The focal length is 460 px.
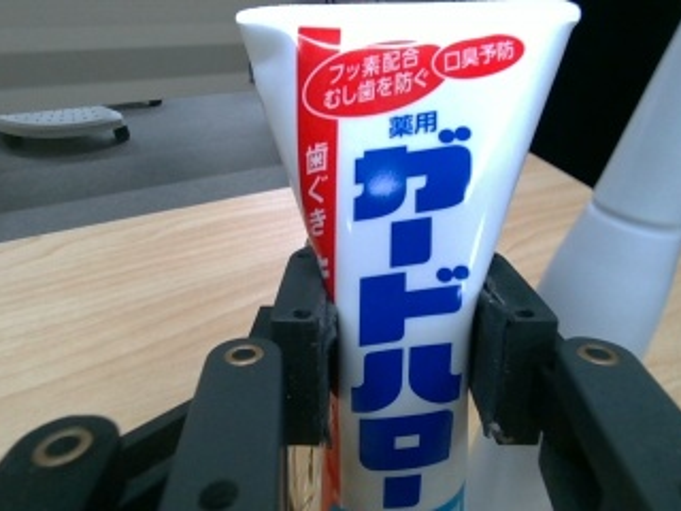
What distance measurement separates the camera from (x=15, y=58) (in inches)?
38.08

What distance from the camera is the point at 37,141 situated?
153.7 centimetres

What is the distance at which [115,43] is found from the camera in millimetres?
1034

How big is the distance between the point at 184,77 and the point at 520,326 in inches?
48.59

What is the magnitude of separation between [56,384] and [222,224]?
145 millimetres

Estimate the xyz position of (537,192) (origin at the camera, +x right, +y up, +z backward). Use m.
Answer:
(0.170, 0.054, -0.395)

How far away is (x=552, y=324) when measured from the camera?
0.074 metres

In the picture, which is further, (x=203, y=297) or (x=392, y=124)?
(x=203, y=297)

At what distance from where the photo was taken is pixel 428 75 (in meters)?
0.072

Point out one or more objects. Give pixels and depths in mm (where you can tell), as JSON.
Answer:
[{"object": "white toothbrush handle", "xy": [641, 213]}, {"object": "white toothpaste tube", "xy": [416, 237], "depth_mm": 79}]

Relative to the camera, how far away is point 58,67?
1010 mm

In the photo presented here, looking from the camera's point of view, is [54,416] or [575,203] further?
[575,203]

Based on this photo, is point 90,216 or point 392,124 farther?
point 90,216

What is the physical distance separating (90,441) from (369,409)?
0.047 metres

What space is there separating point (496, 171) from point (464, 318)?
27 millimetres

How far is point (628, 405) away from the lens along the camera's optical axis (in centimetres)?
6.0

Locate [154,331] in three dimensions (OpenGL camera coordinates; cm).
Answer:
(-9.8, -4.0, -24.3)

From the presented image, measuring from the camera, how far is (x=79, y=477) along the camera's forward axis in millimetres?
53
